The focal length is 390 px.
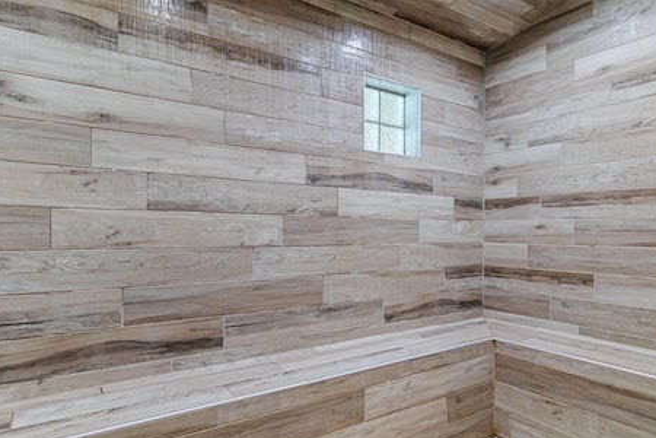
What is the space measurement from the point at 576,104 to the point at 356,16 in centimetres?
136

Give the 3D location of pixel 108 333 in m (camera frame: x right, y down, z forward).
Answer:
(-0.86, 0.46, 1.65)

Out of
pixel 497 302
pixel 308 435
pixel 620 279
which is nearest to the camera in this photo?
pixel 308 435

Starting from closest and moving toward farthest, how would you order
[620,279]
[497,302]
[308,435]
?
[308,435], [620,279], [497,302]

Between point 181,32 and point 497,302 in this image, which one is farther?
point 497,302

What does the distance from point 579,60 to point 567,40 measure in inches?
6.2

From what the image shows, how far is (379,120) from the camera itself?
2.39 metres

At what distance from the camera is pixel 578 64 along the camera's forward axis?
7.20ft

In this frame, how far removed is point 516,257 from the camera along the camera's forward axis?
2.45 meters

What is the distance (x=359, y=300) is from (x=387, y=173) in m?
0.75

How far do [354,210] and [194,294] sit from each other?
0.91 meters

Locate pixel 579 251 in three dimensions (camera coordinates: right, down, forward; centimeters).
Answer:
(145, 19, 212)

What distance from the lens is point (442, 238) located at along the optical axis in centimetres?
249

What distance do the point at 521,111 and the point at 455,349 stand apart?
1.58 metres

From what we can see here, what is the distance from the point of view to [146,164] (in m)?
1.74

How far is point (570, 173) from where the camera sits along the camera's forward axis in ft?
7.17

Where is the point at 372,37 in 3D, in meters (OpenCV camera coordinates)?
(0.27, -1.04, 2.31)

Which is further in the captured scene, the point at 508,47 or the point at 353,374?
the point at 508,47

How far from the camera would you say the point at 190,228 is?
5.90 ft

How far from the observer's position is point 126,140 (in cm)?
171

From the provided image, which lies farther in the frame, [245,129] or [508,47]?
[508,47]

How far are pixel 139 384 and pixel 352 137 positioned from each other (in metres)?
1.53

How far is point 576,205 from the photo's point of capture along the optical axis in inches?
84.4
